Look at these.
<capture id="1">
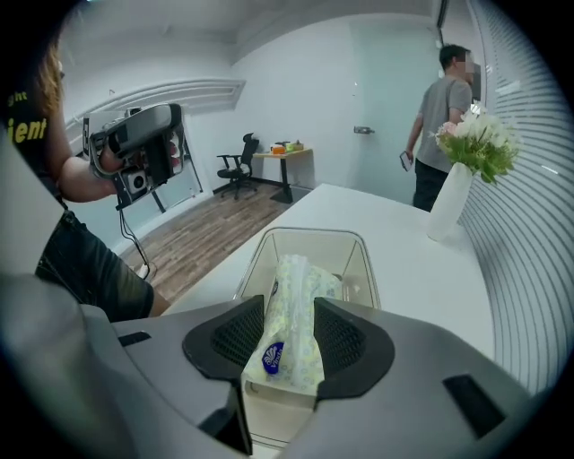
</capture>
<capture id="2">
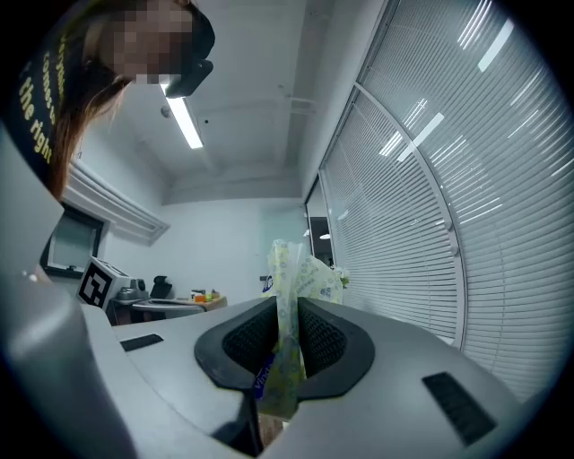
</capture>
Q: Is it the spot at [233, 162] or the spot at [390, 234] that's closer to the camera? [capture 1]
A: The spot at [390, 234]
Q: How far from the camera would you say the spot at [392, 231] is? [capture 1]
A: 1.0 ft
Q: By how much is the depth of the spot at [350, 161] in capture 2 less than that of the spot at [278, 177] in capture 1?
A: 5.1 ft
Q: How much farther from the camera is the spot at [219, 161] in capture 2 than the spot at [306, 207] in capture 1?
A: 7.4 ft
